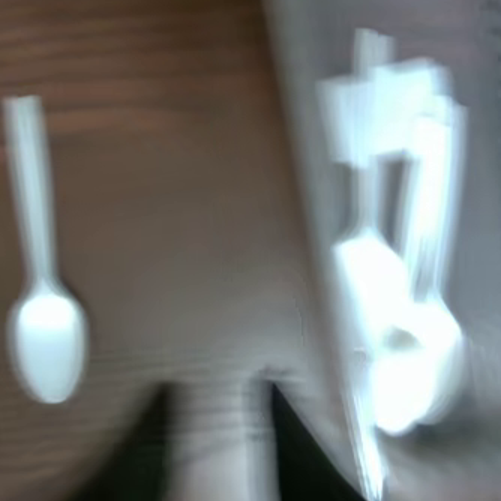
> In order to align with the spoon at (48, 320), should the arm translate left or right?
left
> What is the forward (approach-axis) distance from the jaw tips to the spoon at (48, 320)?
15.6 centimetres
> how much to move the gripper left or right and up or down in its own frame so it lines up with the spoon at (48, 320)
left: 9.3 centimetres, down: 9.4 centimetres
